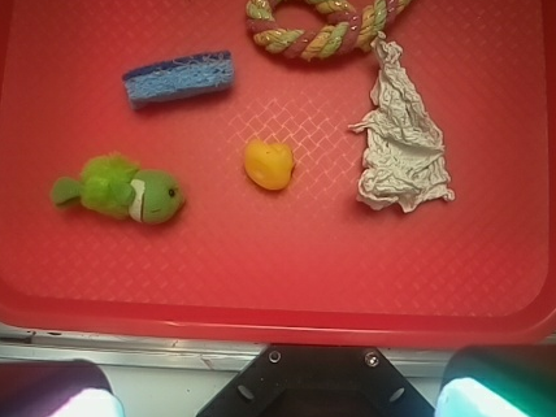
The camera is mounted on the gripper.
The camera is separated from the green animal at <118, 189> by 9.7 inches.
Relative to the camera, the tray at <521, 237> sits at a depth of 11.2 inches.
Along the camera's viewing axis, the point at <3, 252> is 11.1 inches out.
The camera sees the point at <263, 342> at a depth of 10.6 inches.
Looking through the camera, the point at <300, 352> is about 10.4 inches away.
